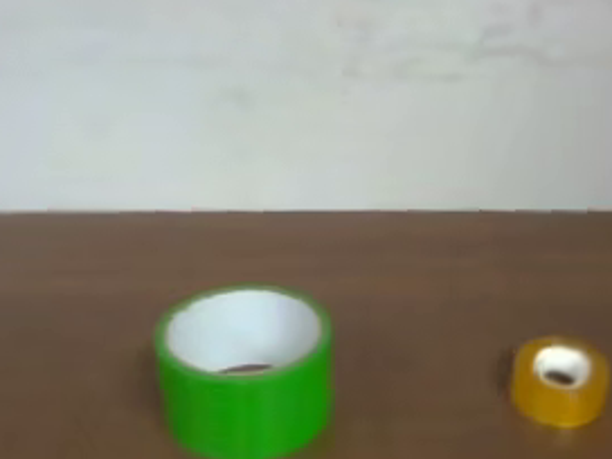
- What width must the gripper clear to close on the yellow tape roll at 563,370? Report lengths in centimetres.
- 4.8 centimetres
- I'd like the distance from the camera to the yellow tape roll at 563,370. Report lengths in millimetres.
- 412 millimetres
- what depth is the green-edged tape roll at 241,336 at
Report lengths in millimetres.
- 419 millimetres
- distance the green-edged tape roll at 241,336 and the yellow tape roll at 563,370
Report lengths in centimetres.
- 18.3 centimetres
